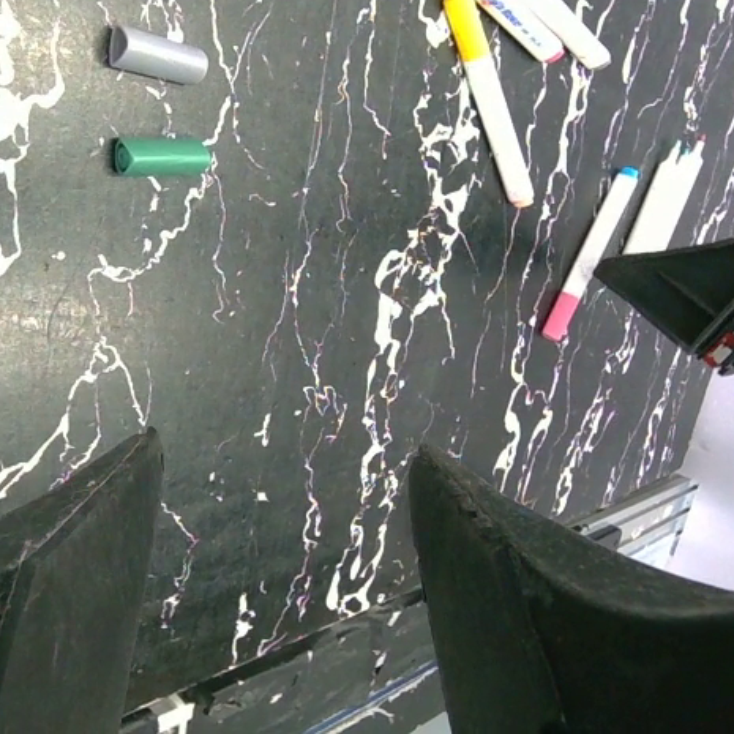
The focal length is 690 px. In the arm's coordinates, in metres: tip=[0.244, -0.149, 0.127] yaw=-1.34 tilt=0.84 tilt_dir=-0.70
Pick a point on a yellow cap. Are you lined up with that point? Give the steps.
Yellow cap: at (468, 14)
Going straight down, the gripper lands at: (60, 315)
Offset right in the image ≈ 0.196 m
Offset up in the image ≈ 0.097 m
Image right, in the arm's axes = (cos(yaw), sin(yaw)) = (cos(-1.34), sin(-1.34)) = (0.229, -0.973)
Image up, in the arm's axes = (-sin(yaw), cos(yaw)) = (0.973, 0.229)
Move = offset right · image right + offset up · image up = 0.196 · (0.229, -0.973) + 0.097 · (0.973, 0.229) = (0.139, -0.168) m
Goal = tip + move = (0.244, -0.149) + (0.139, -0.168) = (0.383, -0.317) m
Length of the move = √(0.139² + (-0.168)²) = 0.218 m
Lined up (within 0.02 m)? 0.218 ≥ 0.02, so no
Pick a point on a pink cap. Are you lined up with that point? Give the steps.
Pink cap: at (565, 307)
Going straight down, the gripper lands at: (60, 315)
Offset right in the image ≈ 0.330 m
Offset up in the image ≈ -0.071 m
Image right, in the arm's axes = (cos(yaw), sin(yaw)) = (cos(-1.34), sin(-1.34)) = (0.229, -0.973)
Image up, in the arm's axes = (-sin(yaw), cos(yaw)) = (0.973, 0.229)
Move = offset right · image right + offset up · image up = 0.330 · (0.229, -0.973) + (-0.071) · (0.973, 0.229) = (0.006, -0.337) m
Goal = tip + move = (0.244, -0.149) + (0.006, -0.337) = (0.250, -0.486) m
Length of the move = √(0.006² + (-0.337)²) = 0.337 m
Lined up (within 0.02 m)? 0.337 ≥ 0.02, so no
